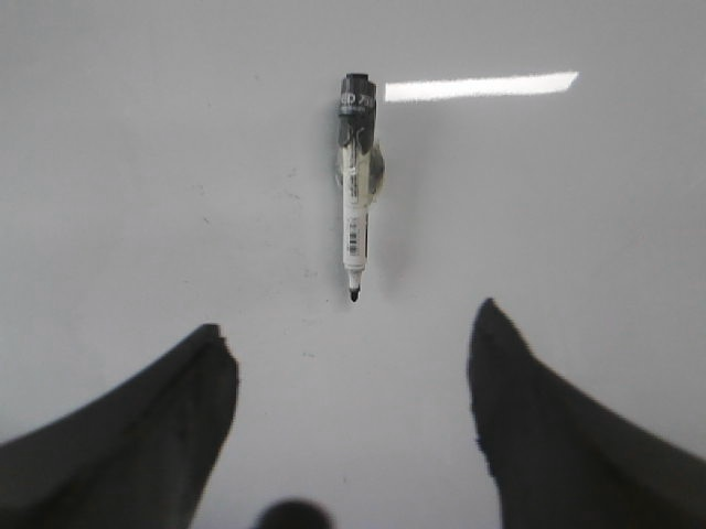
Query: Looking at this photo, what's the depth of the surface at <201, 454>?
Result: 0.100m
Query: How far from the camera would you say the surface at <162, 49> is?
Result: 0.315m
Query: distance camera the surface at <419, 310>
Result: 0.355m
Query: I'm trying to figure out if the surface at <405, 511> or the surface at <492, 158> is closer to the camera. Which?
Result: the surface at <492, 158>
